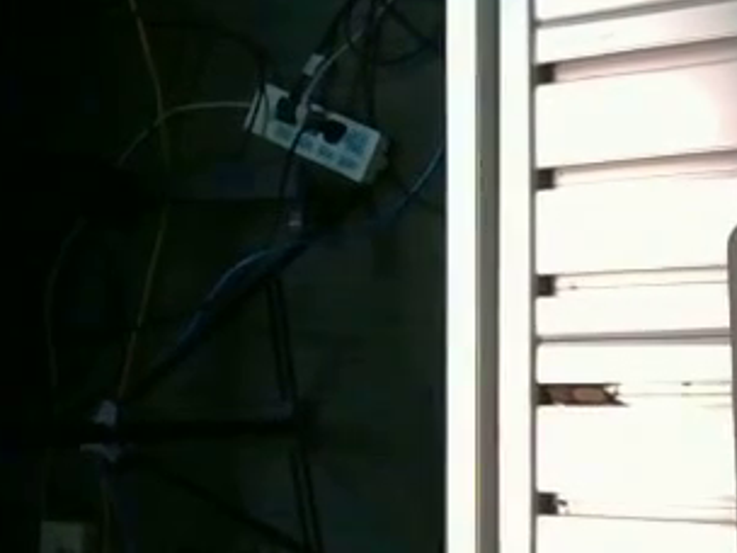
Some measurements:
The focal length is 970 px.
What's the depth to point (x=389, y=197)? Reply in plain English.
Seen from the camera, point (x=389, y=197) lies at a depth of 142 cm.
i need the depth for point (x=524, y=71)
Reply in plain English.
Point (x=524, y=71) is at a depth of 34 cm.
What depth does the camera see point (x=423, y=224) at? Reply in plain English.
Relative to the camera, point (x=423, y=224) sits at a depth of 139 cm.
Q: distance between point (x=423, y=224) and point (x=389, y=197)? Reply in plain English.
A string stretched from point (x=423, y=224) to point (x=389, y=197) would measure 7 cm.
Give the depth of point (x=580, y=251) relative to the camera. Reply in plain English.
By my estimate, point (x=580, y=251) is 34 cm from the camera.
